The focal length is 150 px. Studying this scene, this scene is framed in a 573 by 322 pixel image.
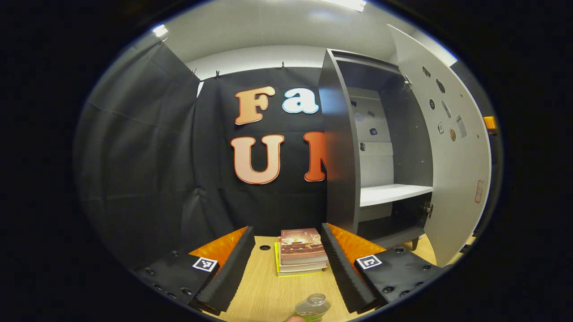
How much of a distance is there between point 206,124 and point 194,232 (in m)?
0.77

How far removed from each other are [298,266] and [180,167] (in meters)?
0.81

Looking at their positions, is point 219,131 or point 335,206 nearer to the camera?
point 335,206

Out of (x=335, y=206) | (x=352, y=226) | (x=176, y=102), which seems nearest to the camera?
(x=352, y=226)

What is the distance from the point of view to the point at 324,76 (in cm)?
53.8

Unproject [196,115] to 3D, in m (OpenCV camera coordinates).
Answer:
(-0.621, -0.360, 0.802)

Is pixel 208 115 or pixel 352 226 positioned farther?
pixel 208 115

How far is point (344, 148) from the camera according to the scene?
41.0 cm

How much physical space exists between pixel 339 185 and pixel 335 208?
0.12 metres

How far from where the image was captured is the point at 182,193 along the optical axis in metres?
0.63

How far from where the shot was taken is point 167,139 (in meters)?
0.58

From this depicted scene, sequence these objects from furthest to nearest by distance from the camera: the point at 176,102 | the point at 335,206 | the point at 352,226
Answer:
1. the point at 176,102
2. the point at 335,206
3. the point at 352,226

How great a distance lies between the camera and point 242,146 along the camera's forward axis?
79.6 centimetres

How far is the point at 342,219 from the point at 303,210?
0.39 m

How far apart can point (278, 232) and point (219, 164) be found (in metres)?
0.60

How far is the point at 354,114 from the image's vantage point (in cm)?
64.5

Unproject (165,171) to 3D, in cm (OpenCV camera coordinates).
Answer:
(-62.7, 5.7, 54.6)

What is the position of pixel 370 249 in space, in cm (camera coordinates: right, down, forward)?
(6.5, 7.7, 7.5)

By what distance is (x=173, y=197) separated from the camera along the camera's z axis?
562 mm

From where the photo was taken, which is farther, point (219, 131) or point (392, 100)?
point (219, 131)

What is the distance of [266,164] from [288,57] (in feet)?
3.91

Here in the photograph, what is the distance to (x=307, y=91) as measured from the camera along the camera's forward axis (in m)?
0.84

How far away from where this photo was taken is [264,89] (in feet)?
2.83
